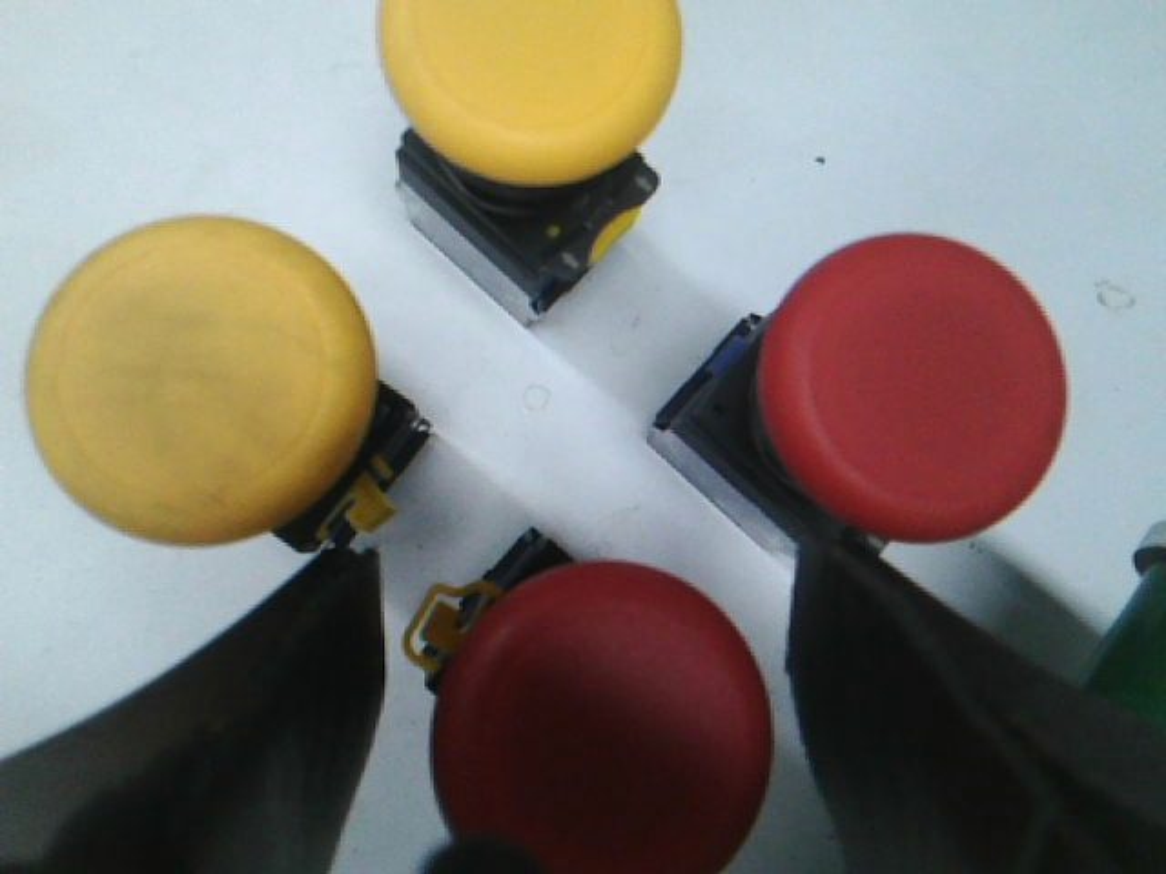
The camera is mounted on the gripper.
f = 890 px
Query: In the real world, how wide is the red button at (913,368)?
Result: Around 38 mm
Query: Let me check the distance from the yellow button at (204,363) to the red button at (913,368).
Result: Around 83 mm
